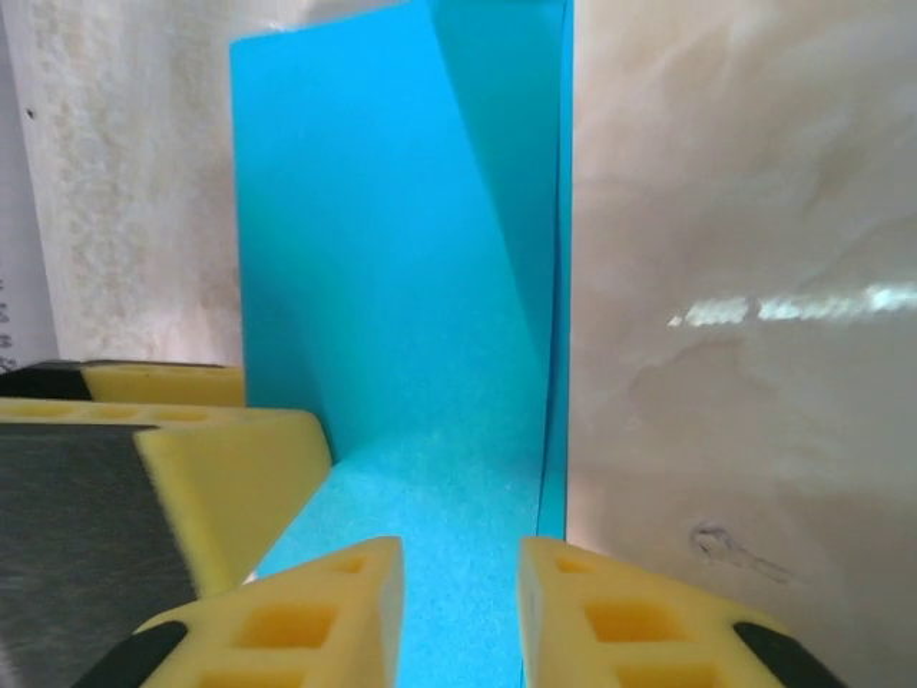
[INFO] lateral and vertical gripper move to the paper at pixel 386,287: 2 centimetres left and 3 centimetres up
[INFO] the paper at pixel 386,287 ahead of fingertips along the gripper's axis: 5 centimetres
